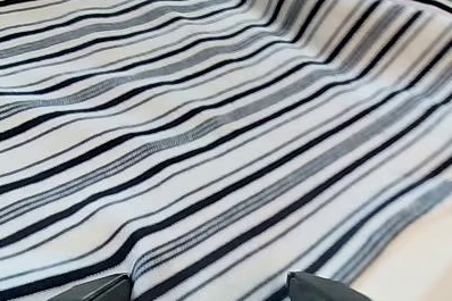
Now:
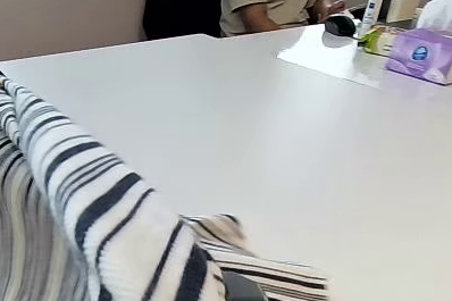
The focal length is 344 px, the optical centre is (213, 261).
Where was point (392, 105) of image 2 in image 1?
out of view
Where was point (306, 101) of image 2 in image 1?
out of view
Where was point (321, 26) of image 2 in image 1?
out of view
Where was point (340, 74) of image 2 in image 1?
out of view
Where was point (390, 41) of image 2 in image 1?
out of view
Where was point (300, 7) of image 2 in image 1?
out of view
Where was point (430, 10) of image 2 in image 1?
out of view
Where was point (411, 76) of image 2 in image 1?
out of view
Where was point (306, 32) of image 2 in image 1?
out of view
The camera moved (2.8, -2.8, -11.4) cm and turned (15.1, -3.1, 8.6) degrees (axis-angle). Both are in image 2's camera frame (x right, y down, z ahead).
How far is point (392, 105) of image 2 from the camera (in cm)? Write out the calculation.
In image 1: out of view, so can't triangulate
Depth ~ 53.3 cm
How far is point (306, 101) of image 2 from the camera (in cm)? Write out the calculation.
In image 1: out of view, so can't triangulate
Depth ~ 53.2 cm
